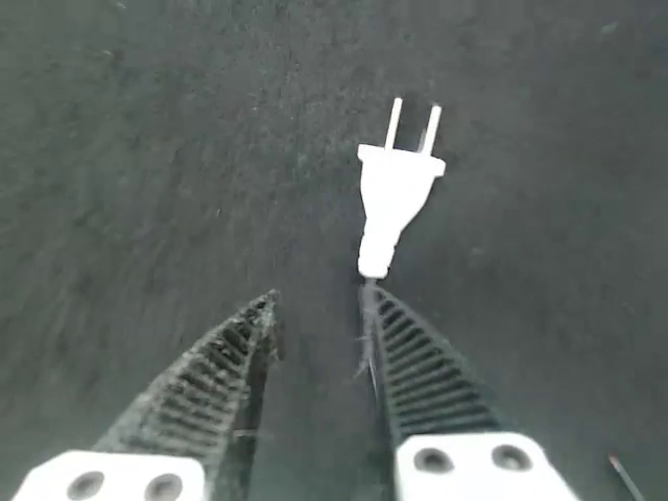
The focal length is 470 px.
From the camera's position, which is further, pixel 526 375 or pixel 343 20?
pixel 526 375

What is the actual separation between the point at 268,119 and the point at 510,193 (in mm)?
81

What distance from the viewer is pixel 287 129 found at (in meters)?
0.14

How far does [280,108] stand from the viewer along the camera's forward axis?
144 mm

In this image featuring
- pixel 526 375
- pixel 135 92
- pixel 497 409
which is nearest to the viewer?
pixel 497 409

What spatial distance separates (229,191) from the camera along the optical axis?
0.482 ft

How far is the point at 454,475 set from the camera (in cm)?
7.2

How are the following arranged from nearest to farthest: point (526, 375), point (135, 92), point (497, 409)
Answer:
point (497, 409), point (135, 92), point (526, 375)

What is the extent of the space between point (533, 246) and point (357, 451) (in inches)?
3.64

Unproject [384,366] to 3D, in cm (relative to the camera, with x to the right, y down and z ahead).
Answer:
(1.2, 2.6, 9.9)

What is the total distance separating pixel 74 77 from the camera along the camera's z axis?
0.454 ft

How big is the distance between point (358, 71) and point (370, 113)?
0.042 ft

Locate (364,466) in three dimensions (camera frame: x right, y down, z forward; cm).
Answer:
(1.3, 7.8, 16.8)

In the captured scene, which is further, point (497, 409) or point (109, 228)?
point (109, 228)

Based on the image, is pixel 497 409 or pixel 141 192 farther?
pixel 141 192

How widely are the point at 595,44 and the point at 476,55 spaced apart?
0.125 ft

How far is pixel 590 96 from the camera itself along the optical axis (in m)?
0.15

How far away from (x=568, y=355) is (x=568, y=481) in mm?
50

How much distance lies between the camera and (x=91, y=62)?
138 mm

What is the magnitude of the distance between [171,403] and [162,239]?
2.79 inches

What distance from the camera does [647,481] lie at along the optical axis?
0.583ft

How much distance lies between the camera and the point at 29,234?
5.72 inches

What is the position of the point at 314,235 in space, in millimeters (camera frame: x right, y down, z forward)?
(-4, -3, 151)
